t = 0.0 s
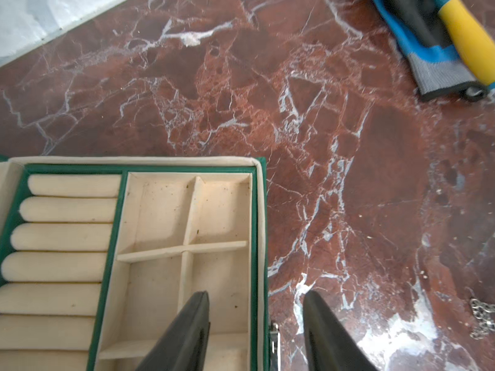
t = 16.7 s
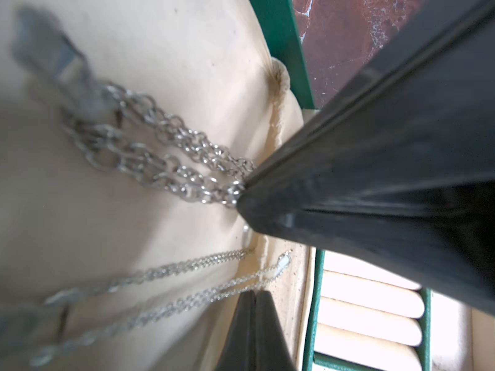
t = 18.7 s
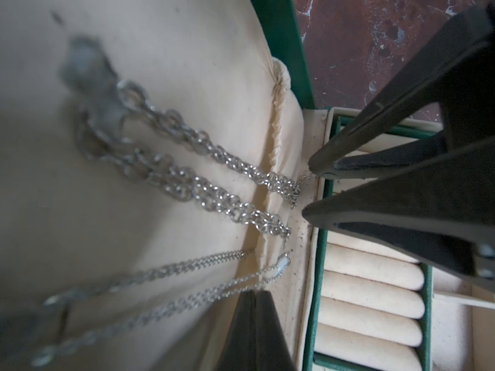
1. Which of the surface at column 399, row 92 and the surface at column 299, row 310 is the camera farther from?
The surface at column 299, row 310
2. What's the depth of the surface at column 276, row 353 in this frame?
6.1 cm
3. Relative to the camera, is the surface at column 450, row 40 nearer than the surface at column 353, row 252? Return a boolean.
True
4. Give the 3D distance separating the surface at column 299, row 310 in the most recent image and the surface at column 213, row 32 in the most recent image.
14.2 cm
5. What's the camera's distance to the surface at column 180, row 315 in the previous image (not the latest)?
7.2 cm
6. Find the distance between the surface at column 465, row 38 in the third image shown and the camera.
6.1 cm
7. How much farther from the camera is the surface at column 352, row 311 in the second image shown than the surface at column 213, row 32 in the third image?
5.6 cm
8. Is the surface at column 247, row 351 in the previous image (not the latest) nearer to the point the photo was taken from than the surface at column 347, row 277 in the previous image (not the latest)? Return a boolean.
True
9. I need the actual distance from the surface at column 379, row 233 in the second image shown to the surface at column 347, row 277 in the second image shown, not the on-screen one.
9.5 cm
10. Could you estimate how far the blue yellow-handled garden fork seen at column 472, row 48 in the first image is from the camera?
21.2 cm
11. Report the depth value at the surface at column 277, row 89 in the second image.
11.3 cm
